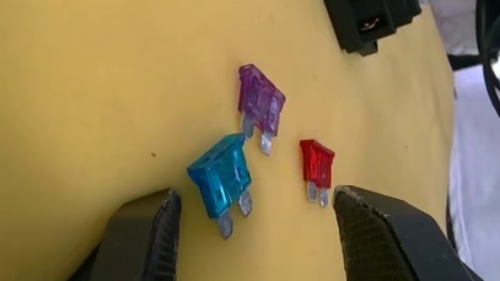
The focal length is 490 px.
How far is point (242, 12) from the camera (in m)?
0.140
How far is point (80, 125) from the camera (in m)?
0.081
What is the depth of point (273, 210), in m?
0.130
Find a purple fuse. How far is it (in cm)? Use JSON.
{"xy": [261, 101], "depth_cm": 13.1}
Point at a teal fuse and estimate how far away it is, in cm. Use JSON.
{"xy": [219, 178], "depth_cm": 10.3}
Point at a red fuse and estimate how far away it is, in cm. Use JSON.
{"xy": [315, 163], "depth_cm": 15.3}
